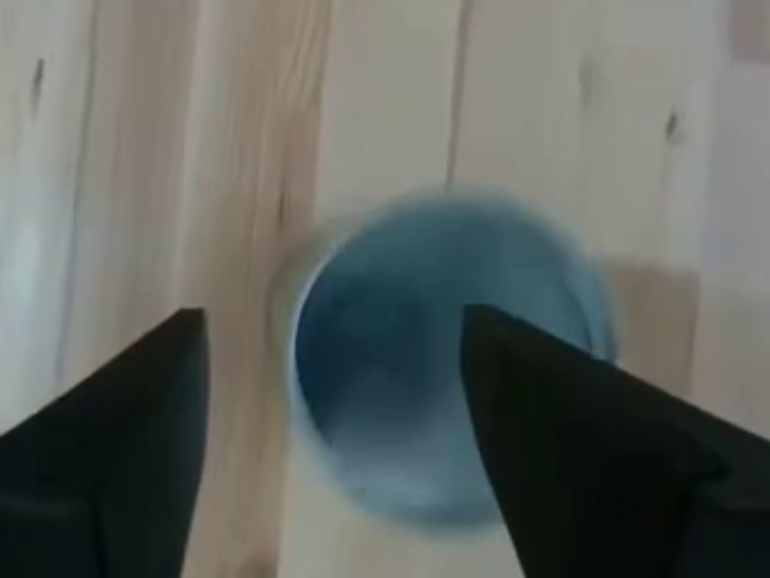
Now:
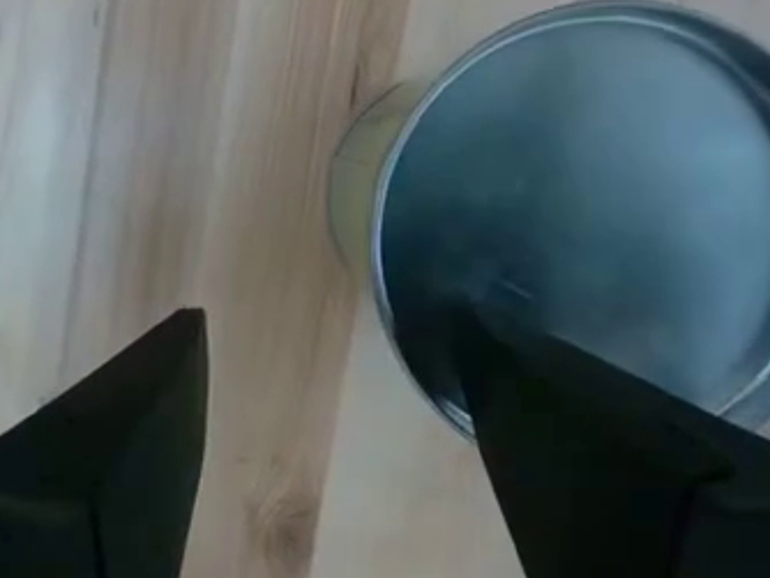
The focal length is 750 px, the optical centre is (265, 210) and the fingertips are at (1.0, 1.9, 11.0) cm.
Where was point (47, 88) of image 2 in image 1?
[31, 225]
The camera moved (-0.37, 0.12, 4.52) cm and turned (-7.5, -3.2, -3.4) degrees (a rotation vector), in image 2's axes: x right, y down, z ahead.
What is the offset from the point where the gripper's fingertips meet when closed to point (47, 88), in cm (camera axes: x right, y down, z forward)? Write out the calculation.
In image 1: (31, 225)
Lens distortion: small
Without the rotation = (31, 225) rotated by (7.5, 3.2, 3.4) degrees = (77, 114)
Parallax in x = 77 - 47 = 30 px
Pixels from centre = 77 - 265 = -188 px
Depth = (focal length × move right - pixels from centre × move ahead) / parallax = (750 × (-0.37) - (-188) × 4.52) / 30 = (-277.5 - (-849.76)) / 30 = 572.26 / 30 = 19.1 cm
Right of the camera = (x - centre x) × depth / focal length = (47 - 265) × 19.1 / 750 = -5.6 cm
Down from the camera = (y - centre y) × depth / focal length = (88 - 210) × 19.1 / 750 = -3.1 cm
Offset = (right, down, depth) - fingertips = (-5.6, -3.1, 19.1) - (1.0, 1.9, 11.0) = (-6.6, -5.0, 8.1) cm
Would closing now pinch that exact spot? no
